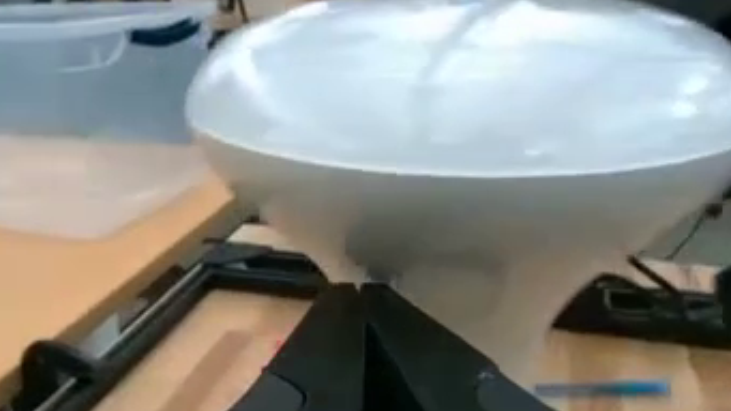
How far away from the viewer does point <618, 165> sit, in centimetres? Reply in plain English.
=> In this image, the depth of point <618, 165> is roughly 10.3 cm.
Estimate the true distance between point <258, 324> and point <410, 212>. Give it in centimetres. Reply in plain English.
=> From point <258, 324> to point <410, 212> it is 56.3 cm.
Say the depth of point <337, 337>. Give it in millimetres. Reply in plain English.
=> Point <337, 337> is at a depth of 85 mm.
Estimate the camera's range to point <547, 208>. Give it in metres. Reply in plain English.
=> Point <547, 208> is at a depth of 0.103 m.
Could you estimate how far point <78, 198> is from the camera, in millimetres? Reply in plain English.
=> Point <78, 198> has a depth from the camera of 742 mm.
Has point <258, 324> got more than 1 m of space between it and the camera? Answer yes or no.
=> no
